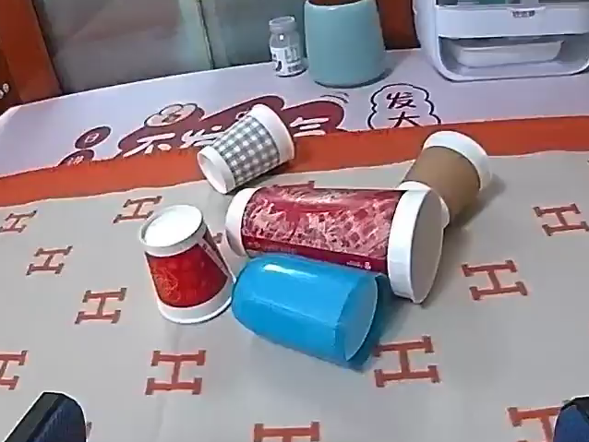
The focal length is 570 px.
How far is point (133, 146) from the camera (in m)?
0.745
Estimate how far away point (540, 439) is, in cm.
33.8
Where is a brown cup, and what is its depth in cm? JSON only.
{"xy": [450, 164], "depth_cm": 49.6}
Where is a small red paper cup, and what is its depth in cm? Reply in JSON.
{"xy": [189, 272], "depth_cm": 44.1}
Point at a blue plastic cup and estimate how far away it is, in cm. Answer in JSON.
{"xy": [306, 305], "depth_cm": 38.9}
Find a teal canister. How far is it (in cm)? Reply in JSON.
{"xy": [342, 43], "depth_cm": 74.6}
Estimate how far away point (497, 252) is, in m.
0.484
